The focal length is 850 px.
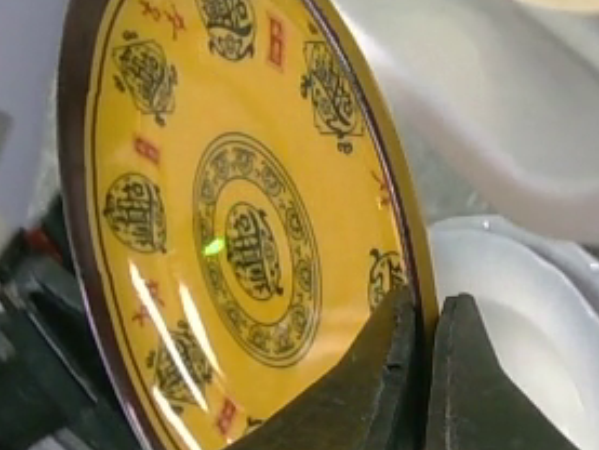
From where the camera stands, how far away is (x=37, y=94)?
820mm

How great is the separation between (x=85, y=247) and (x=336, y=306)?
0.341 ft

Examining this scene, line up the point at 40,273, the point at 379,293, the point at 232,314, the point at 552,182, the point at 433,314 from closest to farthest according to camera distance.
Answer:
the point at 433,314 → the point at 379,293 → the point at 552,182 → the point at 232,314 → the point at 40,273

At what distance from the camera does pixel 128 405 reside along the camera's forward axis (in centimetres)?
25.1

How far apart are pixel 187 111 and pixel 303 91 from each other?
0.052m

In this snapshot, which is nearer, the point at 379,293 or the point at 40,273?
the point at 379,293

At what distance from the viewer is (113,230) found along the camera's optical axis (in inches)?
9.87

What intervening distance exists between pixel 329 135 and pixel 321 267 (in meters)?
0.030

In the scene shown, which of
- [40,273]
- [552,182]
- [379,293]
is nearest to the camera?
[379,293]

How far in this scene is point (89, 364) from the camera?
324mm

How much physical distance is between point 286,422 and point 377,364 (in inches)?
0.78

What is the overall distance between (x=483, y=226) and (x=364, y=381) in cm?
27.4

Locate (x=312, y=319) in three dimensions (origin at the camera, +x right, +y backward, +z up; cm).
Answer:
(0.3, -18.7, -2.0)

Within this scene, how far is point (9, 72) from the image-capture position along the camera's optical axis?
80.3 centimetres

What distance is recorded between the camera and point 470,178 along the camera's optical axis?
8.36 inches

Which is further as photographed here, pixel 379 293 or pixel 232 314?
pixel 232 314

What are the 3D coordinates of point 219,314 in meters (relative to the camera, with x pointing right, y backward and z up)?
(-0.019, -0.224, -0.023)

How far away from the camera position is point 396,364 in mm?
107

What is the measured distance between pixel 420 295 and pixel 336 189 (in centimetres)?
4.2

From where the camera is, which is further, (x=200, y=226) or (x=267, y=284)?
(x=200, y=226)

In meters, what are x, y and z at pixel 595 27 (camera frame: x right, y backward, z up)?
(0.127, -0.350, 0.086)

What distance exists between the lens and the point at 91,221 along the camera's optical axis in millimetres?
253

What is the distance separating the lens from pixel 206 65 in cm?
20.2
